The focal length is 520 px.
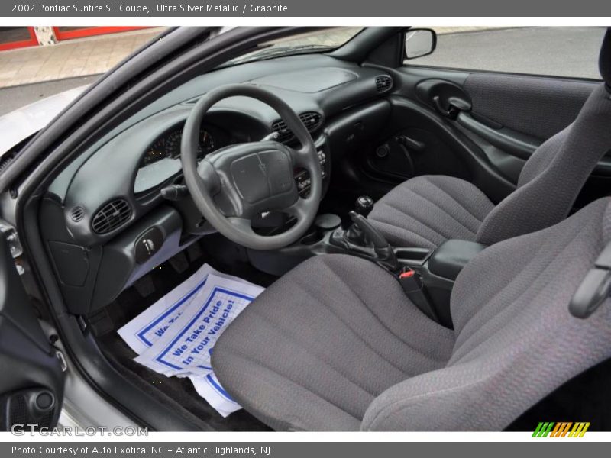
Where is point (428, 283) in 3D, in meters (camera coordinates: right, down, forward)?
(0.35, 0.16, 1.49)

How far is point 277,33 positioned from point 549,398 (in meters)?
0.78

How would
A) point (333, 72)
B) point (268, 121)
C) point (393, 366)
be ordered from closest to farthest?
point (393, 366), point (268, 121), point (333, 72)

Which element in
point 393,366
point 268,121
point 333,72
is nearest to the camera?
point 393,366

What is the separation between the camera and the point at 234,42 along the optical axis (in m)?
0.95

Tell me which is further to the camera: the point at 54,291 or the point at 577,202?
the point at 577,202

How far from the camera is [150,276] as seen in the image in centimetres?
207

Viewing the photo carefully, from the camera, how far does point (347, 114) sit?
2297mm

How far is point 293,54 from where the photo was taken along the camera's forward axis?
7.95 ft

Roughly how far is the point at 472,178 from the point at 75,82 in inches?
182

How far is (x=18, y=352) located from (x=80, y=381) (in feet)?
0.99

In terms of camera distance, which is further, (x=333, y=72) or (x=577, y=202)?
(x=333, y=72)

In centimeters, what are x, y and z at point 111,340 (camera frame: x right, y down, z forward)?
(-70, 40, 187)

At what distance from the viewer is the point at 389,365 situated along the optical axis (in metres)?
1.32

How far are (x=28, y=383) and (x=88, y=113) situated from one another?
2.17 feet

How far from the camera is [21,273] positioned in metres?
1.34

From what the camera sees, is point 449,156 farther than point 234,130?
Yes

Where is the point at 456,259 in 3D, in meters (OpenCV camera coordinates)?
(0.42, 0.08, 1.46)

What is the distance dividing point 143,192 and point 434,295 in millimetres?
863

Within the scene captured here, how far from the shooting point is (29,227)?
1305 mm

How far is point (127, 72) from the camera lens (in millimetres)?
1018

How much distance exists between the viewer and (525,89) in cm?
212

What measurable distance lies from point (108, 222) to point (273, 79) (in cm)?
105
